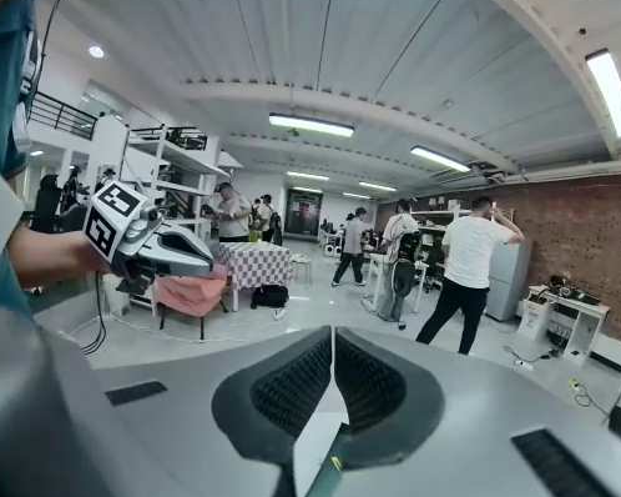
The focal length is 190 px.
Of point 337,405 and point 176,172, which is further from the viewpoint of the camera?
point 176,172

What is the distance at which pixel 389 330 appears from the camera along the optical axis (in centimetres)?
294.5

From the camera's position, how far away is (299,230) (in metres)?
7.793

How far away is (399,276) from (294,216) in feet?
18.021

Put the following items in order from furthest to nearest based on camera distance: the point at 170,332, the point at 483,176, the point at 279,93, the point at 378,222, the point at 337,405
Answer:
the point at 378,222 → the point at 483,176 → the point at 279,93 → the point at 170,332 → the point at 337,405

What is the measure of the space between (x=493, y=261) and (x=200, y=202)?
25.070ft

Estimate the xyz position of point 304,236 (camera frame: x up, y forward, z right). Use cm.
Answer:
(48.3, 782.6, -23.7)

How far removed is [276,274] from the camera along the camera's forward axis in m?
3.573

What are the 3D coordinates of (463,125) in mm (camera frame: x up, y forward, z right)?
(2384, 2575, 2949)

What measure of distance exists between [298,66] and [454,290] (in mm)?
3785

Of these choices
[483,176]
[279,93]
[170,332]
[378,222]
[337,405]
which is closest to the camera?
[337,405]

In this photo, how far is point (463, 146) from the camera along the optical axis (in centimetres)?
298.1

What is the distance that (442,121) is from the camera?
8.942ft

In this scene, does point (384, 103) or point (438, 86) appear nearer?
point (438, 86)

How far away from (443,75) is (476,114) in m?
1.188

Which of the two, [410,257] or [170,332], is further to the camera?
[410,257]

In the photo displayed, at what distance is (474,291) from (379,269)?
2.026m

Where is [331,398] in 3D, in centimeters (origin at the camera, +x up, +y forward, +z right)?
(-148.4, 161.2, 17.1)

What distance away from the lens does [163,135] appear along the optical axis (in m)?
2.119

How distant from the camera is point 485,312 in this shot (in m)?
3.410

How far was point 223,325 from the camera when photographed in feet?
8.589

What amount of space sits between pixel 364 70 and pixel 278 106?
2083mm

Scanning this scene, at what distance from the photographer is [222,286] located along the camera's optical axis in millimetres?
2702
